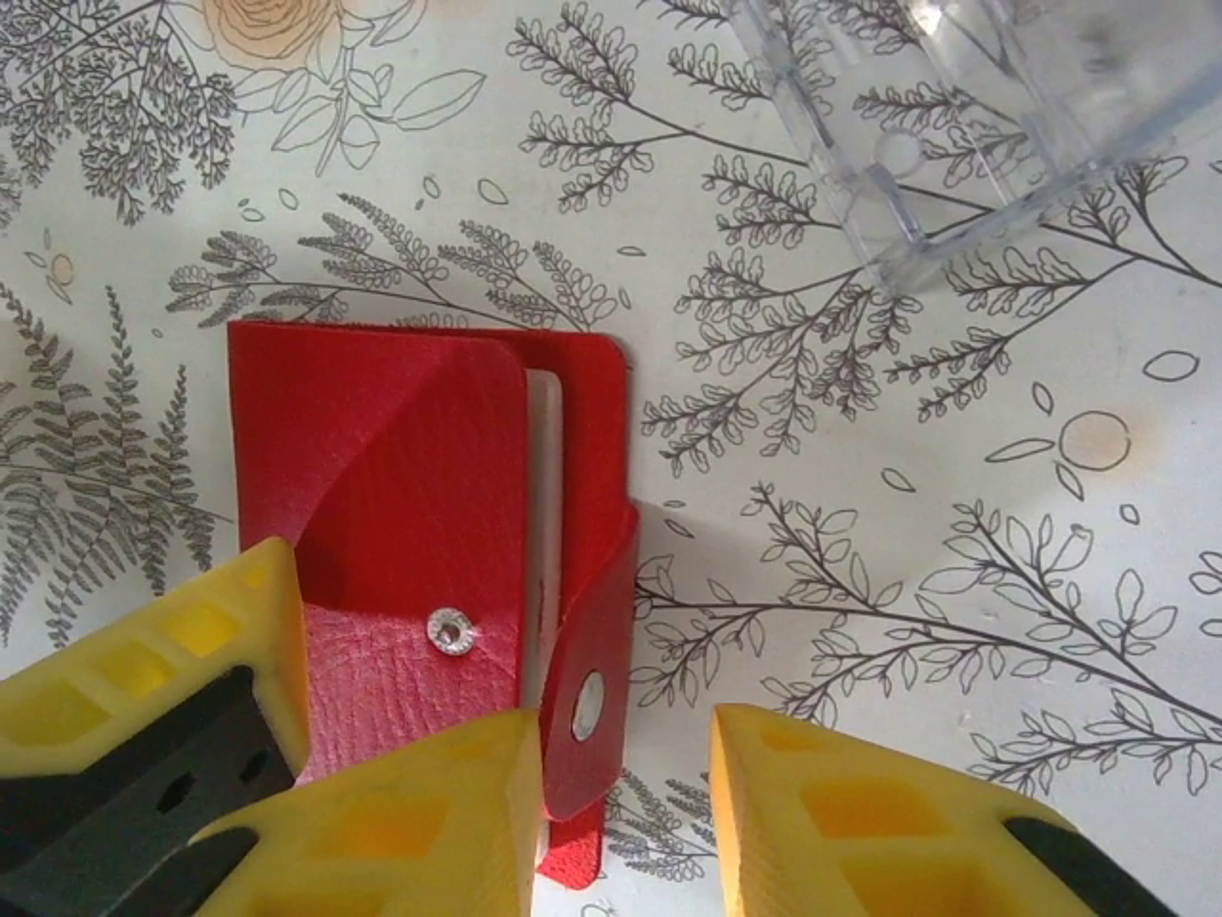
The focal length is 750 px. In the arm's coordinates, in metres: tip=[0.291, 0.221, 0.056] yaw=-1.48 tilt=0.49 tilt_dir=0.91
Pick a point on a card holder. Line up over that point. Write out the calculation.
Card holder: pixel (411, 459)
Going straight down, the gripper lands at: (711, 631)
Gap right in the image ≈ -0.052 m
Gap up in the image ≈ 0.031 m
Image right, in the arm's axes = (cos(yaw), sin(yaw)) = (cos(-1.48), sin(-1.48)) = (0.091, -0.996)
Image up, in the arm's axes = (-sin(yaw), cos(yaw)) = (0.996, 0.091)
Move = gap right × image right + gap up × image up = -0.052 × (0.091, -0.996) + 0.031 × (0.996, 0.091) = (0.026, 0.055) m
Target = tip + move = (0.291, 0.221) + (0.026, 0.055) = (0.317, 0.276) m
Length of the move = √(0.026² + 0.055²) = 0.061 m
Lined up already (within 0.02 m)? 0.061 ≥ 0.02, so no
